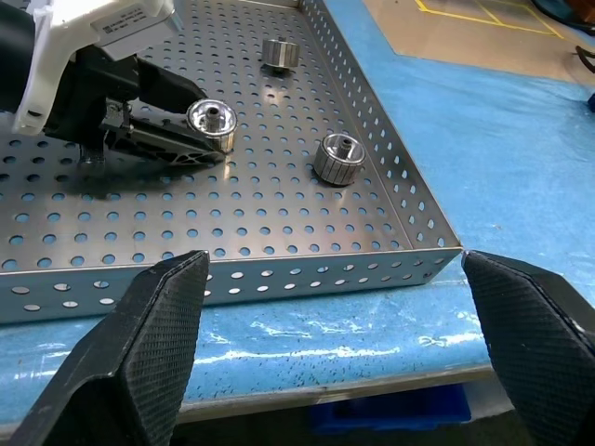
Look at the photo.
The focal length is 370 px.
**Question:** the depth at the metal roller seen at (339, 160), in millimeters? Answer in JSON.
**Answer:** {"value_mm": 252}

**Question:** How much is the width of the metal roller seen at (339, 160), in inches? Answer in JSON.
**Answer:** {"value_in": 1.3}

